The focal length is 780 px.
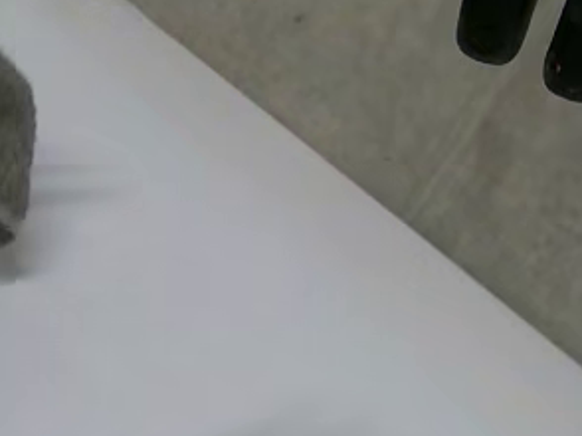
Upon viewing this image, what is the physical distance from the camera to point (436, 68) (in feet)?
2.323

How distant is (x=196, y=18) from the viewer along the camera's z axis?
33.99 inches

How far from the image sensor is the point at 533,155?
66.4 cm

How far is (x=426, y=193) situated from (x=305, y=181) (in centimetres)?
11.2

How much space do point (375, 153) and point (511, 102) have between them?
0.451 feet

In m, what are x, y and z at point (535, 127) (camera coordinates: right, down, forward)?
(0.204, -0.075, 0.662)

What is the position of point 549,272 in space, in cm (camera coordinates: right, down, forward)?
(21.7, 4.6, 66.3)

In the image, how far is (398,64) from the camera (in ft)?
2.389

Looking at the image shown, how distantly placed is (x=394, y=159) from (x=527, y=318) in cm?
18.7

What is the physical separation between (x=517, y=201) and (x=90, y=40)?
1.386ft

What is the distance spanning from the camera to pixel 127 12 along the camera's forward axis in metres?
0.864

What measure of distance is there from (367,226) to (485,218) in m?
0.105

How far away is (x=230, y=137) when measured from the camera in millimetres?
712

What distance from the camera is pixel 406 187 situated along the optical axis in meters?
0.733

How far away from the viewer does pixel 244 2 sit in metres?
0.824

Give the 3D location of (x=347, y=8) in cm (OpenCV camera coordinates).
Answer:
(5.3, -19.9, 75.6)

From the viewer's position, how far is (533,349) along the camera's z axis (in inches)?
25.20

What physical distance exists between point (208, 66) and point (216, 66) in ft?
0.039
